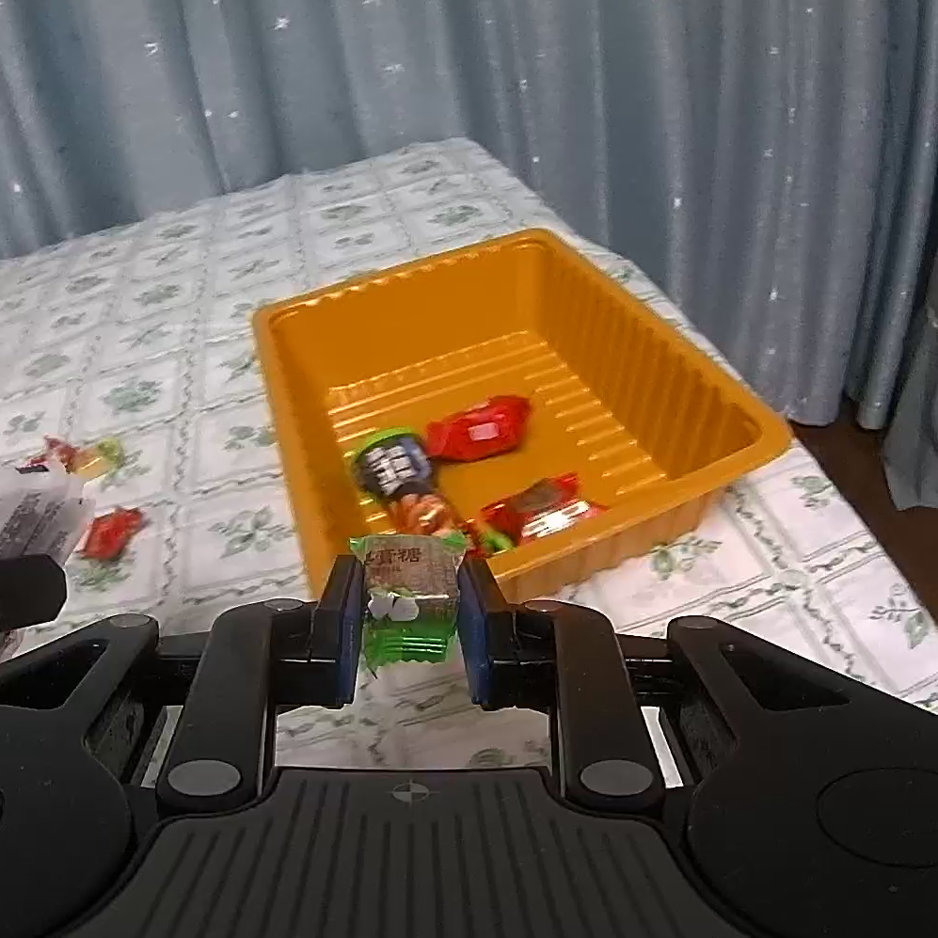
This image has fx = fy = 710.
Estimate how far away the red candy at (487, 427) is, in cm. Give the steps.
Physical span: about 6.0 cm
Edge pixels: (425, 444), (527, 417)
Apparent span = sqrt((527 - 425)^2 + (444 - 417)^2) = 106 px
Depth = focal length * physical span / apparent span = 710 * 6.0 / 106 = 40.2 cm
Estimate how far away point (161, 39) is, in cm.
77.0
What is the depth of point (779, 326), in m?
1.304
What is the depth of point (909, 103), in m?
0.952
